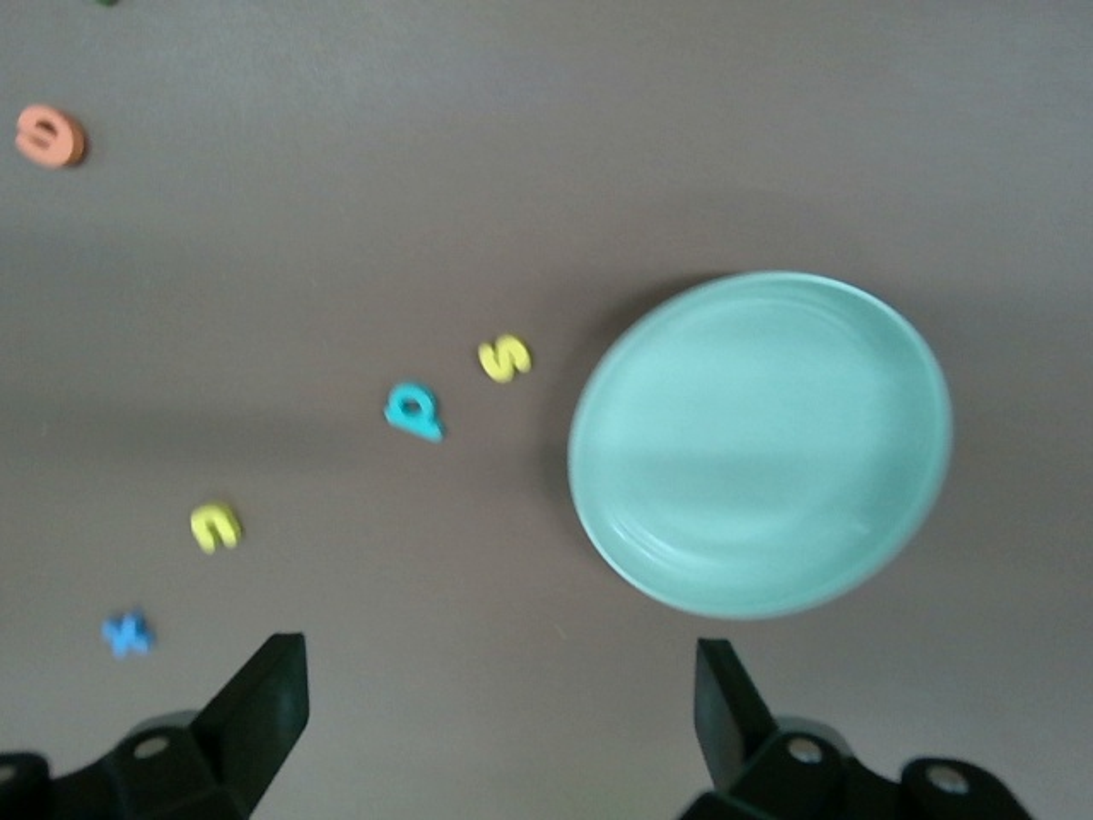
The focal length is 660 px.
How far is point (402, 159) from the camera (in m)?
0.321
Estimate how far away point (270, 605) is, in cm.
41.8
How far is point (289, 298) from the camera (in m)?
0.346
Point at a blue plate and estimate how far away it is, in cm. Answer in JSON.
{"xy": [760, 436], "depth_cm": 36.7}
